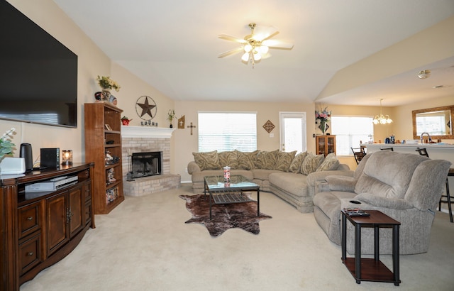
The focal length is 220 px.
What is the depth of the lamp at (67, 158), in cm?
281.2
